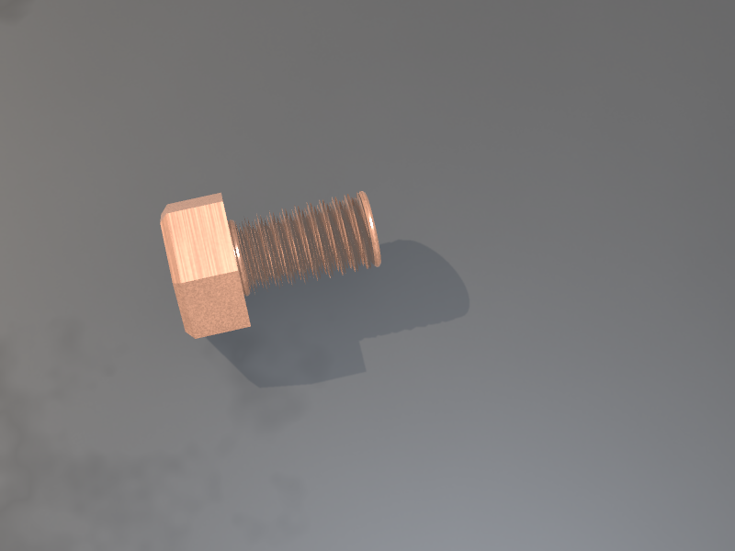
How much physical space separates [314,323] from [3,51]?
4.49 inches

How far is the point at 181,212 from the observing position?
38.9 centimetres

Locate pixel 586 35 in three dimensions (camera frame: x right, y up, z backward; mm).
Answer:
(59, 64, -439)

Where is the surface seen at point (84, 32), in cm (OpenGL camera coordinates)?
(-7.6, 6.5, -44.0)

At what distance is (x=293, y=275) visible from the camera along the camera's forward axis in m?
0.400

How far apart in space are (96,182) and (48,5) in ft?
0.179

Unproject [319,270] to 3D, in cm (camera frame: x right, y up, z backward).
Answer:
(-1.2, 0.1, -39.9)

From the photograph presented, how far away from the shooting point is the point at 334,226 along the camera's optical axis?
398 mm

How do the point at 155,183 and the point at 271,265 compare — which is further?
the point at 155,183

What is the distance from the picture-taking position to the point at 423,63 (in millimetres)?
437

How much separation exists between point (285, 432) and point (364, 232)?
0.174 ft

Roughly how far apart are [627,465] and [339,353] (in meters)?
0.076

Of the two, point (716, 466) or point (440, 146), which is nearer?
point (716, 466)

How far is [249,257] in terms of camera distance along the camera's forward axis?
396mm

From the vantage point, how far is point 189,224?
0.388m

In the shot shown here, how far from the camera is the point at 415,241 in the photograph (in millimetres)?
420

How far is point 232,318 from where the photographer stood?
393mm

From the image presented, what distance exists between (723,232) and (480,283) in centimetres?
6.4

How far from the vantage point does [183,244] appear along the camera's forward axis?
1.267 ft

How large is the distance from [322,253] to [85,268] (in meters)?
0.065
